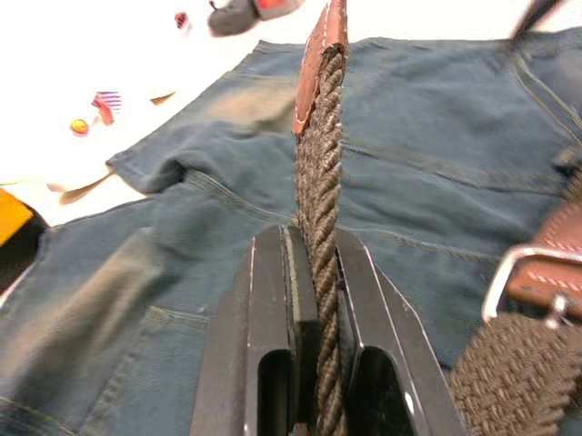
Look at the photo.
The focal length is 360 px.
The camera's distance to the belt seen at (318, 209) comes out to 71mm.
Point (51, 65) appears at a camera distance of 461mm.
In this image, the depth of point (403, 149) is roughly 261mm.
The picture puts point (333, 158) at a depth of 73mm.
